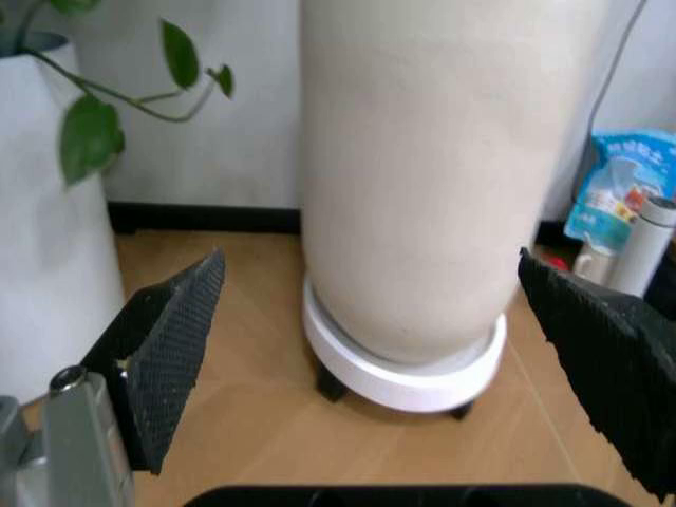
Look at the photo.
lens-to-pixel (23, 181) distance = 48.3 cm
more remote of pixel (525, 448) and pixel (609, 195) = pixel (609, 195)
pixel (128, 205) to pixel (609, 195) dist = 129.6 cm
